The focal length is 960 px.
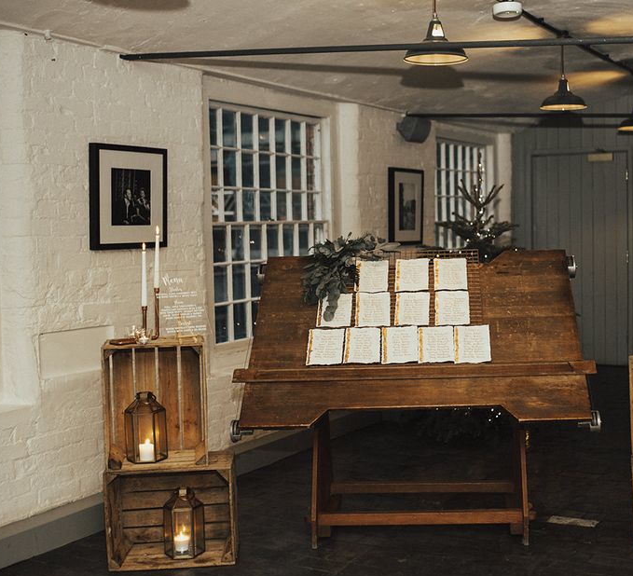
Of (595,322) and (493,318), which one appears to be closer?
(493,318)

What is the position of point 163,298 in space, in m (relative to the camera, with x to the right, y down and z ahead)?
(-1.00, 0.07, 6.33)

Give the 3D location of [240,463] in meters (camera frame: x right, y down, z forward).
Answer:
(-0.53, 1.24, 6.77)

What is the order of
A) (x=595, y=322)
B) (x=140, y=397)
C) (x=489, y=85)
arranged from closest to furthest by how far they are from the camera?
1. (x=140, y=397)
2. (x=489, y=85)
3. (x=595, y=322)

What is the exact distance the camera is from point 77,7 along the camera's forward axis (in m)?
5.09

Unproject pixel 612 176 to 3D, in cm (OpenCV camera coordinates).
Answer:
(339, -128, 1102)

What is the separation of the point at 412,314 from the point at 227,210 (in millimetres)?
2233

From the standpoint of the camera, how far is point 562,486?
625 centimetres

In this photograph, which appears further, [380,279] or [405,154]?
[405,154]

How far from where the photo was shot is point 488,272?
5445mm

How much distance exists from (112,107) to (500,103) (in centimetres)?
505

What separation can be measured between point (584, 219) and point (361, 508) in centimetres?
643

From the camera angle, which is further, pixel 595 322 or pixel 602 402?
pixel 595 322

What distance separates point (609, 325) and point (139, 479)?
7336mm

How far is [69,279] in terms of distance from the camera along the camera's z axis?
5.51 metres

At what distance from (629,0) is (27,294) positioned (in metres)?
4.19

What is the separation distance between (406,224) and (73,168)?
169 inches

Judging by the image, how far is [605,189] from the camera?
36.3ft

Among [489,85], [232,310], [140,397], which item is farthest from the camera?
[489,85]

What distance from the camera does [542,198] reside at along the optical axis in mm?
11496

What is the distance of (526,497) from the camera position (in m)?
5.08

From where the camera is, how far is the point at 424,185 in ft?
31.4

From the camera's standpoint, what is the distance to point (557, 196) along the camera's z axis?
11.4 metres
